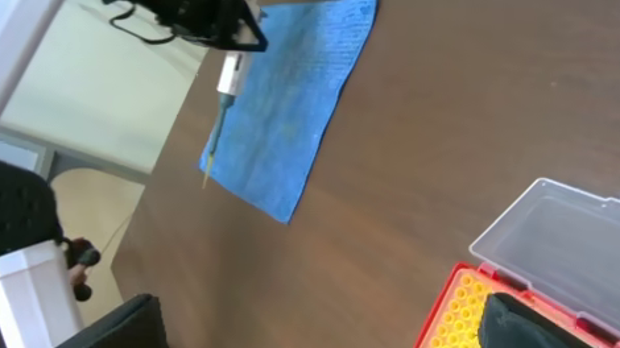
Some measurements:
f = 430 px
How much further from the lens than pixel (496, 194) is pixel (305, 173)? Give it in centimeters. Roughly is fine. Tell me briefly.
My estimate is 19 cm.
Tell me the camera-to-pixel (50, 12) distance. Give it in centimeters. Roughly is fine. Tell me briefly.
Depth: 39 cm.
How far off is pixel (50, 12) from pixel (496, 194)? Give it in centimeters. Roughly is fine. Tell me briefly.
Close to 42 cm.
